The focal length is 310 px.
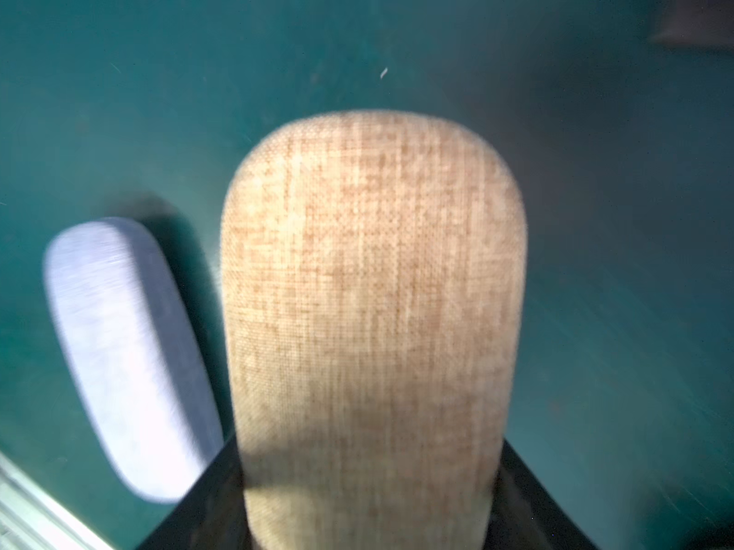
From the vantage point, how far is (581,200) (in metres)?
0.15

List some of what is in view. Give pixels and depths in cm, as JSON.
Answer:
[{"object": "tan eyeglass case", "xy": [371, 310], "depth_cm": 5.8}]

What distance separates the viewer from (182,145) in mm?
171

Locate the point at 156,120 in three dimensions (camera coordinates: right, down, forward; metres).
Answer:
(-0.122, -0.084, 0.170)

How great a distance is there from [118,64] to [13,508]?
34.0 centimetres

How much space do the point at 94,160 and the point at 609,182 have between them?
284mm

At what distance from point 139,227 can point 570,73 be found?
22.6 centimetres

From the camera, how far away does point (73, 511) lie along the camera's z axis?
0.24 meters

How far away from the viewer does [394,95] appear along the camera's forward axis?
0.15 m

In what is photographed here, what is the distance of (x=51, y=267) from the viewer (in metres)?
0.16

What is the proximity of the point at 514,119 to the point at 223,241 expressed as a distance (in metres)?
0.15

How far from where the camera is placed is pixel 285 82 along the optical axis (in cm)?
15.9

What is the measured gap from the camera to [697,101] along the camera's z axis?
0.14 meters

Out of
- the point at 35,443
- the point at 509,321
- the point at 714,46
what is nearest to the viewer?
the point at 509,321

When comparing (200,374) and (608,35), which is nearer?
(608,35)

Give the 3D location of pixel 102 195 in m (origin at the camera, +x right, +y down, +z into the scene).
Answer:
(-0.165, -0.046, 0.182)

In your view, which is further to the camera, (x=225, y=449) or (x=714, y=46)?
(x=714, y=46)

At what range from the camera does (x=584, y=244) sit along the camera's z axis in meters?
0.16
